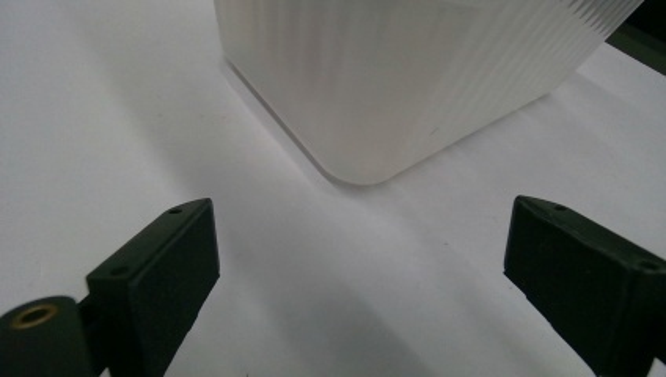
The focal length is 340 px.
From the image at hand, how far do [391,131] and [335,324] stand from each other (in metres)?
0.075

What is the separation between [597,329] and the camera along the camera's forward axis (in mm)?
67

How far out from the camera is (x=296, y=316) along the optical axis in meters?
0.124

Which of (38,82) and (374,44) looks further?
(38,82)

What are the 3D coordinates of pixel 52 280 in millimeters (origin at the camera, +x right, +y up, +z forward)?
(-93, -31, 113)

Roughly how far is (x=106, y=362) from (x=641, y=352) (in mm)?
96

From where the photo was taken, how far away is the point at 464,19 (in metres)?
0.097

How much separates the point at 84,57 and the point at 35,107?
40 mm

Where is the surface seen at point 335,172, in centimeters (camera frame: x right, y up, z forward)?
(0.1, 0.7, 15.6)

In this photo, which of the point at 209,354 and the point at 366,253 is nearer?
the point at 209,354

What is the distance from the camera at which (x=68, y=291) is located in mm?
112

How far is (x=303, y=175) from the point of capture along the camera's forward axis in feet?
0.534

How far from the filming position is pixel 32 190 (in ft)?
0.421

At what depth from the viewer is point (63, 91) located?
159mm

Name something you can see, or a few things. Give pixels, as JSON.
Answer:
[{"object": "clear plastic container", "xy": [407, 77]}]

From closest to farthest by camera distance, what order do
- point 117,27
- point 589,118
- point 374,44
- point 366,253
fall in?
point 374,44, point 366,253, point 117,27, point 589,118

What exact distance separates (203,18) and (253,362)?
206 mm

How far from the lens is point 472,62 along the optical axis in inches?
4.72
